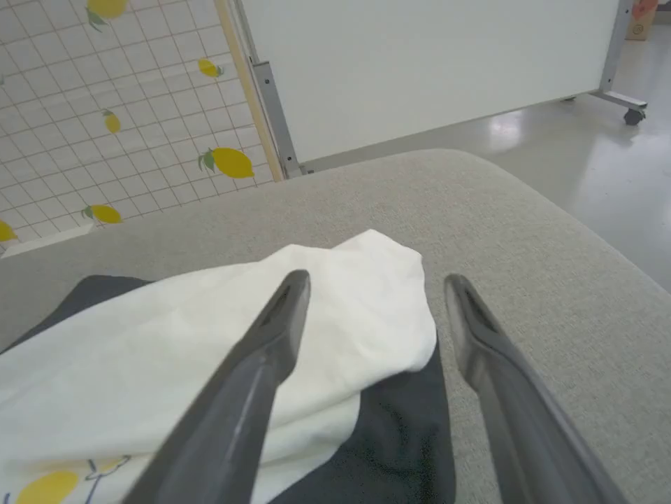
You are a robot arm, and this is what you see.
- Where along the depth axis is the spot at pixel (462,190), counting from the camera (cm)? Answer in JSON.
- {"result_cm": 35.2}
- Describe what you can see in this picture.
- Your two dark gripper fingers are above white and dark pieces of fabric on a grey surface, with a lemon-patterned grid sheet and a white board on a wheeled metal frame behind.
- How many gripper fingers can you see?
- Two fingers
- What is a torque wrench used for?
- It is used to tighten bolts or nuts to a specific torque.
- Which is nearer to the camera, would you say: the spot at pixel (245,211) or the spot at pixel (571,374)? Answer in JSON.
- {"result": "spot at pixel (571,374)"}
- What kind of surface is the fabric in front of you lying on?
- It is lying on a plain grey surface with a rounded corner.
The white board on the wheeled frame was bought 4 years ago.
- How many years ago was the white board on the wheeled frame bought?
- It was bought 4 years ago.
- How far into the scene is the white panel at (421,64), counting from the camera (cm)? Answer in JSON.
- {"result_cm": 102.5}
